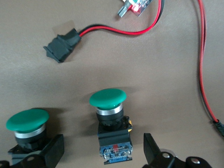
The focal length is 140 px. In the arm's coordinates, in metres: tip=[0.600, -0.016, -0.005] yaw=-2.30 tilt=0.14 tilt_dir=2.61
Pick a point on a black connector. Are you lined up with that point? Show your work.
Black connector: pixel (63, 45)
Going straight down, the gripper lands at: (104, 136)
Gap right in the image ≈ -0.038 m
Gap up in the image ≈ 0.107 m
Image right, in the arm's axes = (cos(yaw), sin(yaw)) = (cos(-2.30), sin(-2.30)) = (-0.666, -0.746)
Image up, in the arm's axes = (-sin(yaw), cos(yaw)) = (0.746, -0.666)
Move = gap right × image right + gap up × image up = -0.038 × (-0.666, -0.746) + 0.107 × (0.746, -0.666) = (0.105, -0.043) m
Goal = tip + move = (0.600, -0.016) + (0.105, -0.043) = (0.705, -0.059) m
Distance to move = √(0.105² + (-0.043)²) = 0.113 m
Lined up (within 0.02 m)? 0.113 ≥ 0.02, so no
